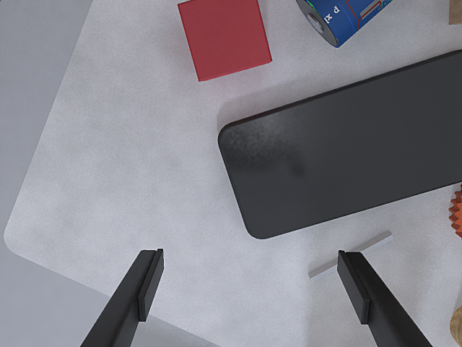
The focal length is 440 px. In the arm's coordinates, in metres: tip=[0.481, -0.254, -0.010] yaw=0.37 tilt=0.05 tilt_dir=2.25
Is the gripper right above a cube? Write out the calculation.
Cube: at (224, 36)
Spot straight below the gripper: (248, 201)
Error right in the picture ≈ -0.012 m
Error up in the picture ≈ 0.085 m
Picture right, in the arm's axes = (cos(yaw), sin(yaw)) = (cos(0.37), sin(0.37)) = (0.932, 0.362)
Picture up, in the arm's axes = (-sin(yaw), cos(yaw)) = (-0.362, 0.932)
Move = error right · picture right + error up · picture up = -0.012 · (0.932, 0.362) + 0.085 · (-0.362, 0.932) = (-0.042, 0.075) m
Target = tip + move = (0.481, -0.254) + (-0.042, 0.075) = (0.439, -0.179) m
Distance to move = √((-0.042)² + 0.075²) = 0.086 m
Lined up (within 0.02 m)? 0.086 ≥ 0.02, so no
